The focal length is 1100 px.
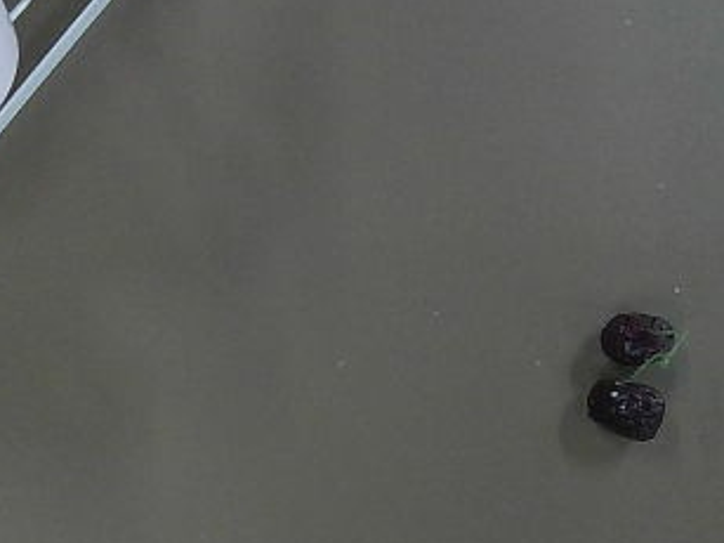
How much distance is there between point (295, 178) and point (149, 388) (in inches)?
4.30

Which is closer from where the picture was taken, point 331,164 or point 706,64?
point 331,164

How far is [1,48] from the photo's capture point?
1.204 feet

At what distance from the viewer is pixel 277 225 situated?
1.532 ft

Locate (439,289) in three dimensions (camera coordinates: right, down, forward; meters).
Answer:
(0.033, 0.008, 0.473)

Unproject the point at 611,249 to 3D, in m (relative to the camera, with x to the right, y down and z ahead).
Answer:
(0.106, -0.009, 0.487)

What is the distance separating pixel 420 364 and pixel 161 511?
0.124m

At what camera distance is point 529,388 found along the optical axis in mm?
471

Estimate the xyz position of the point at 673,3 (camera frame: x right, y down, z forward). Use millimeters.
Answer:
(137, -119, 512)

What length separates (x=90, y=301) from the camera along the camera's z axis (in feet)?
1.473

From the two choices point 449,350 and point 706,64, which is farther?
point 706,64

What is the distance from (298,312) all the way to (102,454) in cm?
10.0

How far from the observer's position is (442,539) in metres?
0.454

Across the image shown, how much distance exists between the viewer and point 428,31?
0.492 metres

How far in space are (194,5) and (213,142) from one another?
6.2 centimetres

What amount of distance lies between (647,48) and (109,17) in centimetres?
23.7

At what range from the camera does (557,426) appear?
470mm

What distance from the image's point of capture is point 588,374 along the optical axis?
476mm

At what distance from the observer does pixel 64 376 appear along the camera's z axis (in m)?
0.442

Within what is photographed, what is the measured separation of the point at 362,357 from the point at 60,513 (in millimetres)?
140
